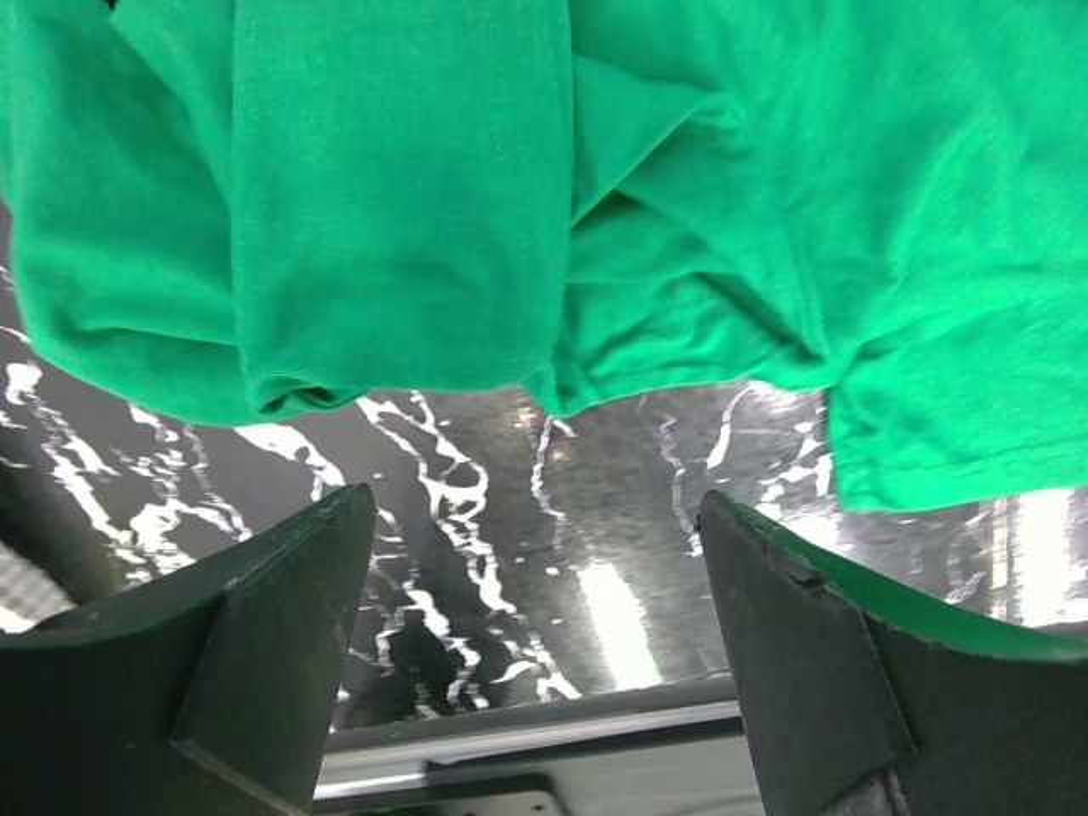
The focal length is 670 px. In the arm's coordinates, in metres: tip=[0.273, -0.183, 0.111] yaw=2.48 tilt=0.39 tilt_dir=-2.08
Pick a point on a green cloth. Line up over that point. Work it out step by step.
Green cloth: at (289, 208)
Where the gripper would land: (553, 378)
Gap right in the image: about -0.061 m
Gap up in the image: about 0.056 m
Image right, in the arm's axes = (cos(yaw), sin(yaw)) = (cos(2.48), sin(2.48)) = (-0.789, 0.614)
Image up, in the arm's axes = (-sin(yaw), cos(yaw)) = (-0.614, -0.789)
Move = gap right * image right + gap up * image up = -0.061 * (-0.789, 0.614) + 0.056 * (-0.614, -0.789) = (0.014, -0.082) m
Target = tip + move = (0.273, -0.183) + (0.014, -0.082) = (0.287, -0.265) m
Length of the move = sqrt(0.014^2 + (-0.082)^2) = 0.083 m
Lined up before moving (within 0.02 m)? 0.083 >= 0.02, so no
